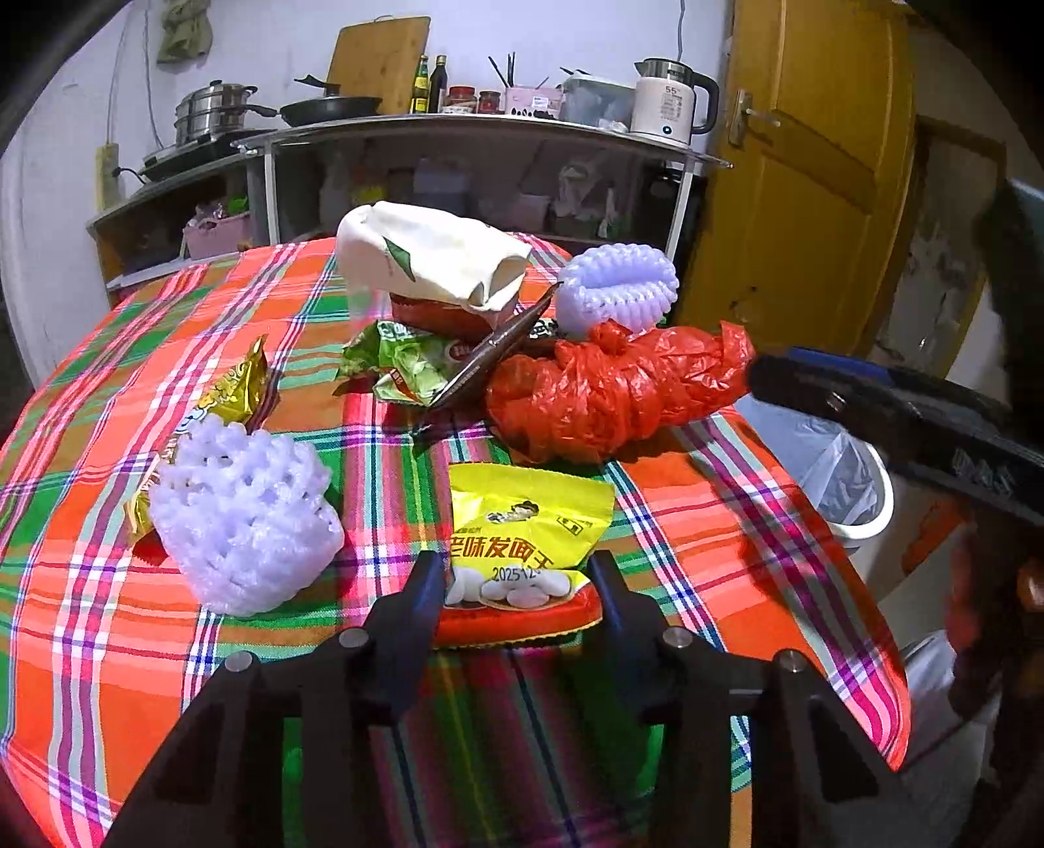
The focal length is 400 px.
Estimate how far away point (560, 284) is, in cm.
18.0
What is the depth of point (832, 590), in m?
0.13
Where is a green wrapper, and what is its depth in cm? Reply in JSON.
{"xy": [415, 363], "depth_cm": 17.0}
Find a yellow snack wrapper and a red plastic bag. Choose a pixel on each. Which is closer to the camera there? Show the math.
Yellow snack wrapper: at (523, 525), depth: about 11.1 cm
Red plastic bag: at (611, 390), depth: about 14.4 cm
Comparison: 11.1 < 14.4
Closer: yellow snack wrapper
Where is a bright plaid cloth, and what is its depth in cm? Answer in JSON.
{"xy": [513, 749], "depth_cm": 8.5}
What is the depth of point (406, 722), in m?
0.09
